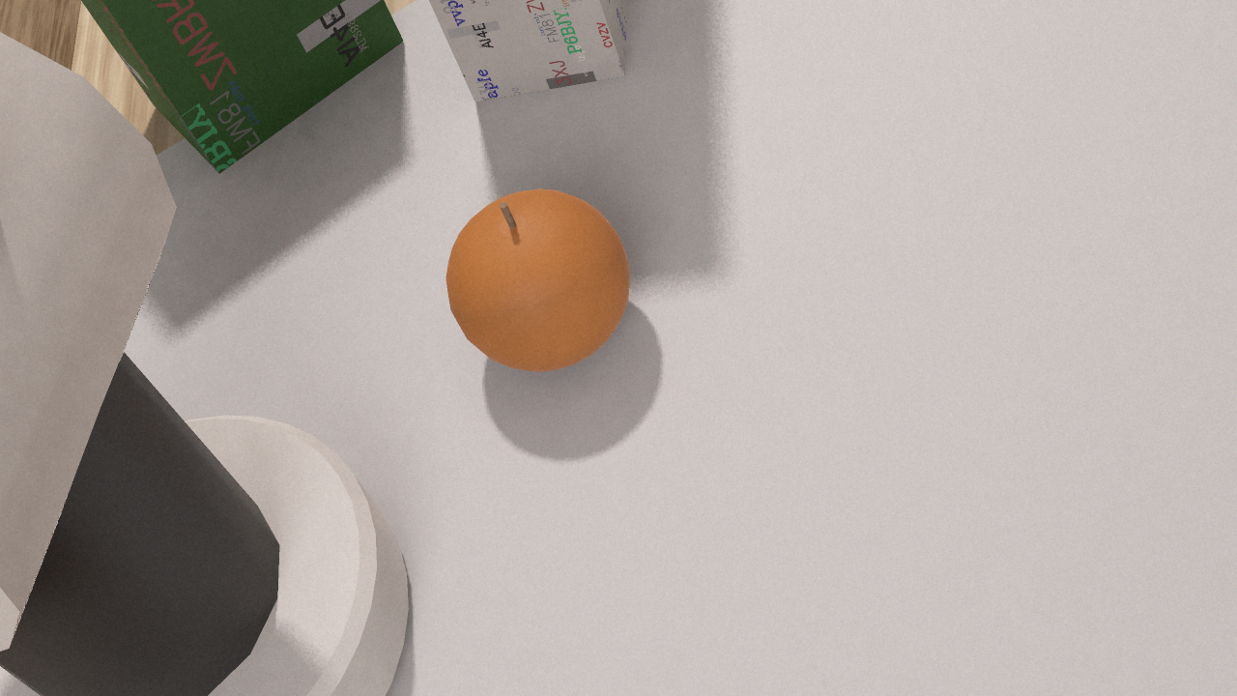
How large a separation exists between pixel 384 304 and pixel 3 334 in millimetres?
243

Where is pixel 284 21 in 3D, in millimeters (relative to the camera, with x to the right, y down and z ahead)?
(-138, -135, 608)

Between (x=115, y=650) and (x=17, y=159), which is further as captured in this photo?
(x=115, y=650)

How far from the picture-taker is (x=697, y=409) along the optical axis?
1.622 ft

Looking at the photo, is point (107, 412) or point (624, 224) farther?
point (624, 224)

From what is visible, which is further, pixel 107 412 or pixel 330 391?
pixel 330 391

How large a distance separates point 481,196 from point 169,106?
0.142m

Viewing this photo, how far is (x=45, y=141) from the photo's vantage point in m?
0.343

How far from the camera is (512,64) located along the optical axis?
0.597 m

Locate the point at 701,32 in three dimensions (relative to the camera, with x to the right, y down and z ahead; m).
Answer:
(0.034, -0.130, 0.606)

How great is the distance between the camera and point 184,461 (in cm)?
40.8

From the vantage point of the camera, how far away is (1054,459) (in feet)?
1.476

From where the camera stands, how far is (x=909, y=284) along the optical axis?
50.3cm

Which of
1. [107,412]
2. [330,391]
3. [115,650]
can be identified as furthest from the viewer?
[330,391]

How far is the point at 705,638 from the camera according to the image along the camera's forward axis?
44.4cm

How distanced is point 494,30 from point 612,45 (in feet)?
0.155

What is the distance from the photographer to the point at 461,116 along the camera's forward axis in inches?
24.11

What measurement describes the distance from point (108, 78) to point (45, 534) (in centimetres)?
41.0

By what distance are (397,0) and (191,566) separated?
0.342 metres

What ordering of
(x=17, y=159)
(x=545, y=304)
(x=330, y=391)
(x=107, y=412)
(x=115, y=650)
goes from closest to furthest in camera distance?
(x=17, y=159) → (x=107, y=412) → (x=115, y=650) → (x=545, y=304) → (x=330, y=391)

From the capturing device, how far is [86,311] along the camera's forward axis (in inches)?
13.60

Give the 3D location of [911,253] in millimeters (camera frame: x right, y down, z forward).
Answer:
(102, -33, 511)

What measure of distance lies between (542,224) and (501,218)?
0.60 inches
